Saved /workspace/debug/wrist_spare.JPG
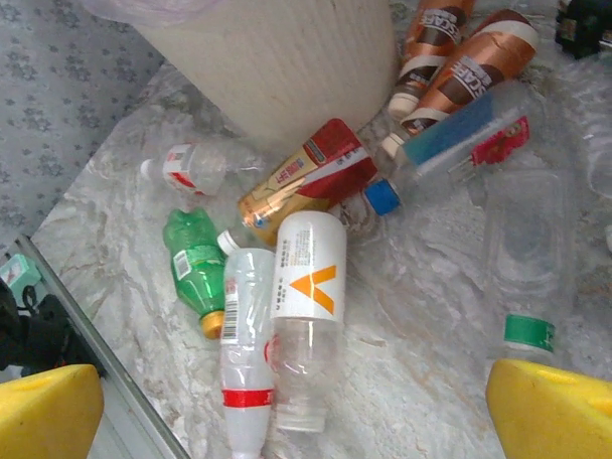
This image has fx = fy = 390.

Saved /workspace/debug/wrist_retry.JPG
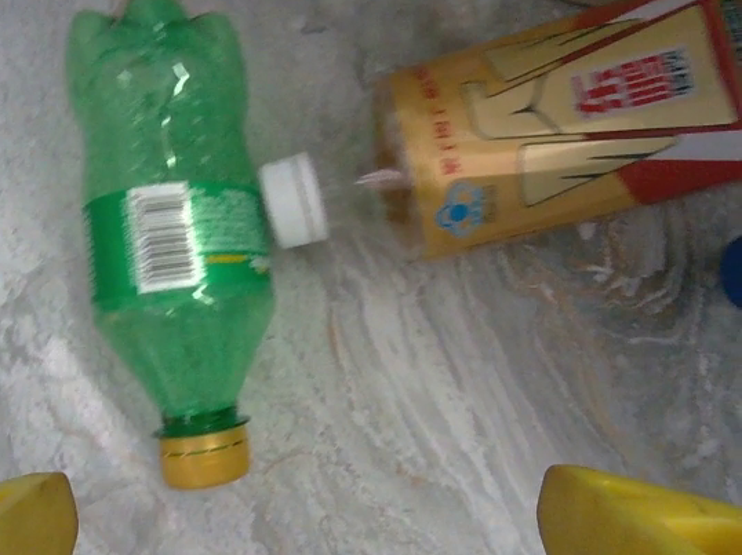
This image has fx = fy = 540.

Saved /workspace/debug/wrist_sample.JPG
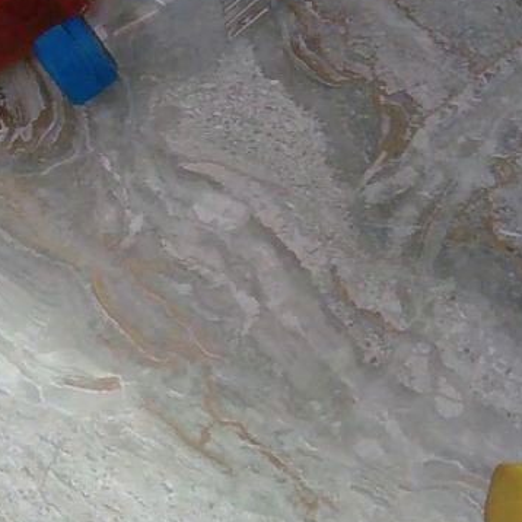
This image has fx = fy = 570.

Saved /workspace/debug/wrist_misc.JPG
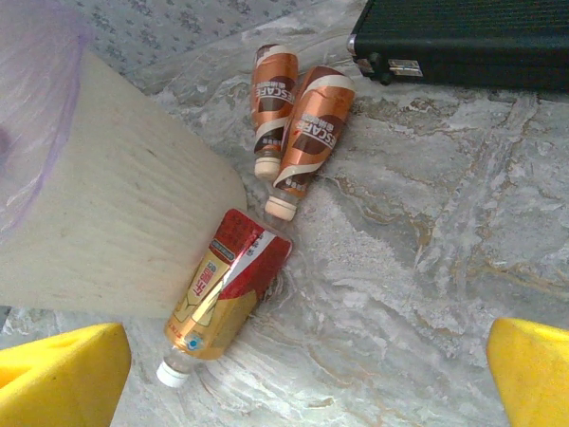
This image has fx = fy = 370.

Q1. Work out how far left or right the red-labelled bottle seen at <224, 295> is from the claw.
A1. left by 7.5 cm

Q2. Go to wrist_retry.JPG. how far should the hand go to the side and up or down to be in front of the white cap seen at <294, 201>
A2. left by 0.3 cm, up by 2.5 cm

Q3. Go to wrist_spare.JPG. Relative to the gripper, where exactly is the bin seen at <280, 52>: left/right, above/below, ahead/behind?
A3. left by 0.9 cm, up by 6.9 cm, forward by 30.4 cm

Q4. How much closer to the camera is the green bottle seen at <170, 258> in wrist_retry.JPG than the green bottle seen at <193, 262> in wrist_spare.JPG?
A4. 25.6 cm

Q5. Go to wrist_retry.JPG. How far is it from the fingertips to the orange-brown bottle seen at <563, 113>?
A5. 12.9 cm

